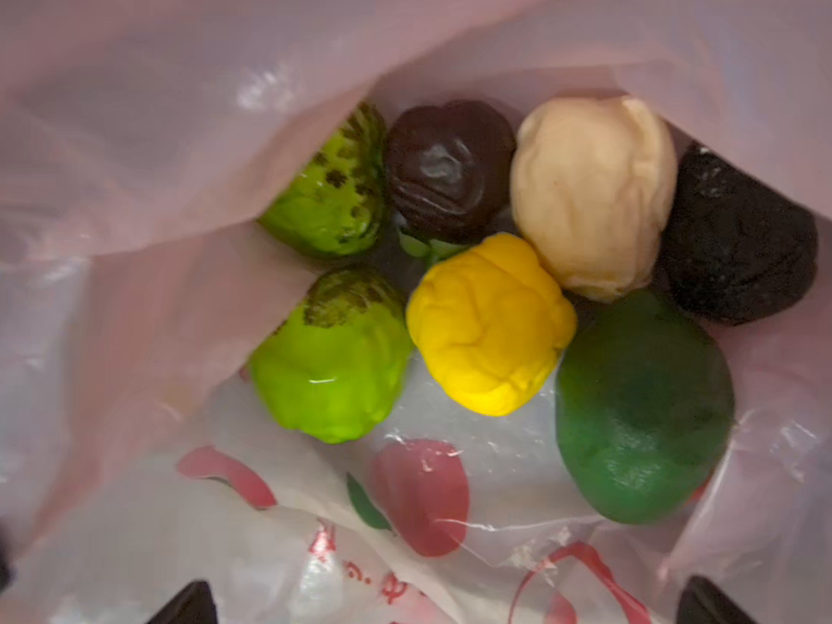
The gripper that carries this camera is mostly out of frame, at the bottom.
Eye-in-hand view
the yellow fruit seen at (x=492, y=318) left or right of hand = right
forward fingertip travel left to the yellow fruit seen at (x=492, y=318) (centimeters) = 12
